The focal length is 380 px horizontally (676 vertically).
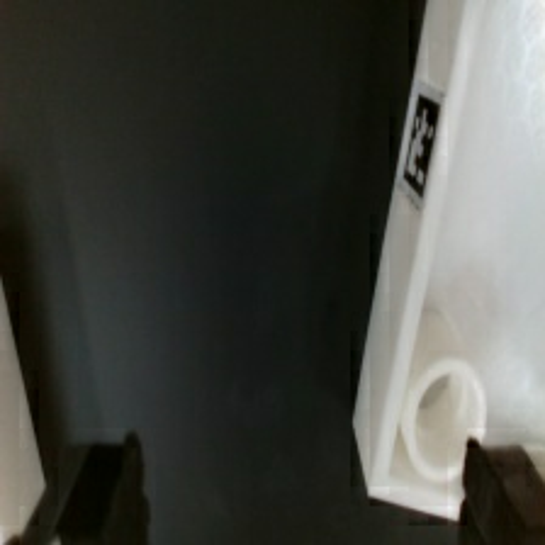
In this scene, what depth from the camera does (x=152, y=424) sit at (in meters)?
0.187

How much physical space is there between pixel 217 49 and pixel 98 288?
0.264 ft

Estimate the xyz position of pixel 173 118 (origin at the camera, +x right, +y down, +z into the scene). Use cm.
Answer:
(-4.2, -3.5, 15.9)

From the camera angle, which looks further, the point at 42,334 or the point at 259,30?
the point at 42,334

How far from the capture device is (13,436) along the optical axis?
0.172 metres

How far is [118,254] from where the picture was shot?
17.0cm

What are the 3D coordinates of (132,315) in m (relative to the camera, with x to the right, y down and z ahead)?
(-0.066, 0.012, 0.176)

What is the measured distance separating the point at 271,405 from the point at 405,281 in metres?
0.073

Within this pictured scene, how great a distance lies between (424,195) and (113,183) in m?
0.126

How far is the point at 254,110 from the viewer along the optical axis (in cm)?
15.9

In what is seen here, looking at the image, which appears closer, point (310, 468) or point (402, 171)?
point (402, 171)

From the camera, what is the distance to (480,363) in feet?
0.591

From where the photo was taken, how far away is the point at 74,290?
173 mm

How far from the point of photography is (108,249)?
0.556 feet

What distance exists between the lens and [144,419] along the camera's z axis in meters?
0.187

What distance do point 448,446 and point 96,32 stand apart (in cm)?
17.3

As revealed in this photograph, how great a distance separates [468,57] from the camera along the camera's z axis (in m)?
0.129

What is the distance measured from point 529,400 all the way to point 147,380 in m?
0.183

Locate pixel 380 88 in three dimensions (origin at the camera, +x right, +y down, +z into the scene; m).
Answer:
(0.043, -0.041, 0.158)

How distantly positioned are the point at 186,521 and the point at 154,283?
0.075m
